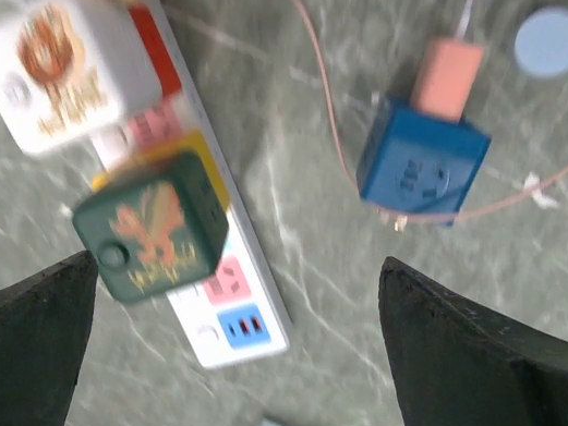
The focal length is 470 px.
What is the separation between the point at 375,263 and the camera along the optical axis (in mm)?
371

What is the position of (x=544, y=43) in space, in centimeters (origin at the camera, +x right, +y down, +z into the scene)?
(14.8, -9.7, 27.3)

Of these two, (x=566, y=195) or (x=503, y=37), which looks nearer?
(x=503, y=37)

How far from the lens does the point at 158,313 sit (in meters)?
0.406

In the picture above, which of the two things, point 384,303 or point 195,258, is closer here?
point 384,303

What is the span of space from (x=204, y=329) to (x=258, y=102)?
180 millimetres

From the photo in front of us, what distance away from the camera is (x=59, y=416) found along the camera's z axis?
11.7cm

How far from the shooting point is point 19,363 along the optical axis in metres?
0.096

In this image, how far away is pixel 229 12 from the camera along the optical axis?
12.29 inches

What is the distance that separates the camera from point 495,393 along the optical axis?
0.078 metres

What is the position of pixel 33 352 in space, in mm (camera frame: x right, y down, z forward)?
(-56, 31, 102)

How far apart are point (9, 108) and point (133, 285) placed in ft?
0.316

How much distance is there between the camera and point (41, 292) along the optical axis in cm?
10.6

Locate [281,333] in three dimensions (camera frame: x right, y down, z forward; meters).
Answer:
(-0.002, 0.094, 0.367)

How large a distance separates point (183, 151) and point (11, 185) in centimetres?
21.4

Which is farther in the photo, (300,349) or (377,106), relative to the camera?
(300,349)

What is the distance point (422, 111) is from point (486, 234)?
0.127 metres

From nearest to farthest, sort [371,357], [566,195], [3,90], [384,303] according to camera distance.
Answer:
1. [384,303]
2. [3,90]
3. [566,195]
4. [371,357]

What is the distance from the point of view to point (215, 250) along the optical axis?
22.6cm

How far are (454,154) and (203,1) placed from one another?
0.190m

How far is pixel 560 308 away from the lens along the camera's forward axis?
371 millimetres

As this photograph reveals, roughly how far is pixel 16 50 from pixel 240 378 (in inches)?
12.97

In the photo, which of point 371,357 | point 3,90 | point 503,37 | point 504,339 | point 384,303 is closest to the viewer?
point 504,339
